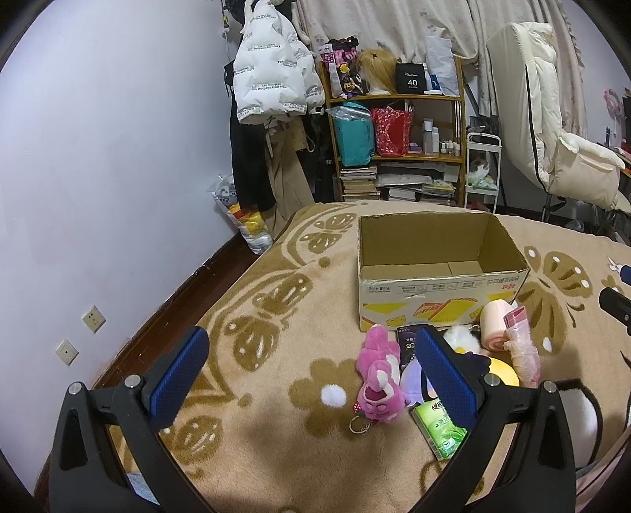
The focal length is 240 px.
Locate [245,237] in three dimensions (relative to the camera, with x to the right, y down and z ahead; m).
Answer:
(-0.384, -0.116, 1.366)

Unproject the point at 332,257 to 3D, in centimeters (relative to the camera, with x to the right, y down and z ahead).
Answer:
(4.1, 0.0, 49.2)

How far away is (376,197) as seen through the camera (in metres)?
1.276

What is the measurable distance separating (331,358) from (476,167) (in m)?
1.264

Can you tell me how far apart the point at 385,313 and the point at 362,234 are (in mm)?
145

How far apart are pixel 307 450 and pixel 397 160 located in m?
1.284

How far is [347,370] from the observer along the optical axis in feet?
0.983

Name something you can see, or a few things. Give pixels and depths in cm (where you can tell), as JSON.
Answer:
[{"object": "pale pink roll", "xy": [495, 326], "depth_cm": 24.0}, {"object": "wall", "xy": [99, 158]}, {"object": "green tissue pack", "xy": [440, 426], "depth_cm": 18.5}, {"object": "tan blanket", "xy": [276, 316], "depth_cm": 40.0}, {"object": "lavender plush", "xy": [414, 379], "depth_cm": 22.6}, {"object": "magenta-pink plush", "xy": [379, 375], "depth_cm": 22.1}]

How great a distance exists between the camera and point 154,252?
0.959 meters

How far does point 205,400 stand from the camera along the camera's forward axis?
286mm

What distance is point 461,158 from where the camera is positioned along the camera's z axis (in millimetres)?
998

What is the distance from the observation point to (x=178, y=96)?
2.849 ft

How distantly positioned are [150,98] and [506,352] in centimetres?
142.7

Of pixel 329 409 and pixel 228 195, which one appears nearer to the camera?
pixel 329 409

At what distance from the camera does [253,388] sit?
0.291 metres

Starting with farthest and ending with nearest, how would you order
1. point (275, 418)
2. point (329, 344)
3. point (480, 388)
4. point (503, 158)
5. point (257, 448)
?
point (503, 158), point (329, 344), point (275, 418), point (257, 448), point (480, 388)

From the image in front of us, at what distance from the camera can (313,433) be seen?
230 mm
